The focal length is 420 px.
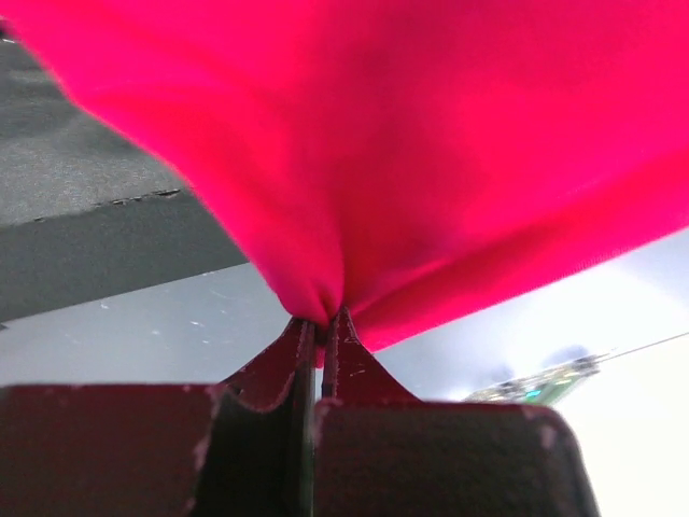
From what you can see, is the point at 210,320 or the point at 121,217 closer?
the point at 121,217

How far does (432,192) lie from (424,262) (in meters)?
0.024

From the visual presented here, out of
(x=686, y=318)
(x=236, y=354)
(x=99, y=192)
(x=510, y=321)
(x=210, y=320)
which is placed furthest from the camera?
(x=686, y=318)

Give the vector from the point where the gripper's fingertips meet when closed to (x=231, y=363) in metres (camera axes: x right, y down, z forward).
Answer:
(-0.070, 0.052, 0.139)

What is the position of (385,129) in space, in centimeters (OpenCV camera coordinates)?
(1.2, -3.7, 12.0)

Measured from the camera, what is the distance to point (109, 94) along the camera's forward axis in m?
0.112

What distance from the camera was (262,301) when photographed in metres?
0.247

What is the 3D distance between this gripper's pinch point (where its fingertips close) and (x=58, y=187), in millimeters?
108

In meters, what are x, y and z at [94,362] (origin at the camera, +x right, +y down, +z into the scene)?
(-0.148, 0.060, 0.248)

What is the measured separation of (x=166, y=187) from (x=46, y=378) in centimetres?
16.8

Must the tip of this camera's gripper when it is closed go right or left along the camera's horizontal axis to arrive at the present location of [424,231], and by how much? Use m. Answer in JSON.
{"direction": "right", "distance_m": 0.032}

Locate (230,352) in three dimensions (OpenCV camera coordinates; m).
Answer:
(-0.074, 0.061, 0.279)

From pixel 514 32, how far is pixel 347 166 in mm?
55

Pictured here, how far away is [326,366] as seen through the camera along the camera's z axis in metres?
0.092

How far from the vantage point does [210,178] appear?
11.8 centimetres

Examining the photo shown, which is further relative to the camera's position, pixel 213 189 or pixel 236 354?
pixel 236 354

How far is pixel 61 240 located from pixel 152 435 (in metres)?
0.175

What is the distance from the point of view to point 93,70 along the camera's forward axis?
109 millimetres

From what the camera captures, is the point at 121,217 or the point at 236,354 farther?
the point at 236,354

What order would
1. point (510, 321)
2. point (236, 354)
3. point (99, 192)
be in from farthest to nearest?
point (510, 321) → point (236, 354) → point (99, 192)

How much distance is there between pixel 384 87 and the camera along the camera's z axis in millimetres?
114

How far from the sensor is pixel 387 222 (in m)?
0.132

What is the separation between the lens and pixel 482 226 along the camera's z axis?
0.134 metres

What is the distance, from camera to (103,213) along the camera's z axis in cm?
16.6

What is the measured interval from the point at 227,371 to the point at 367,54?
24.2cm

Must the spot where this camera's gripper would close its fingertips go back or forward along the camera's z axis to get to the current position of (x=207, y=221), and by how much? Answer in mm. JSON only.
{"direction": "forward", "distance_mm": 34}

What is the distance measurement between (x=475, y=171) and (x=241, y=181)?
69 mm
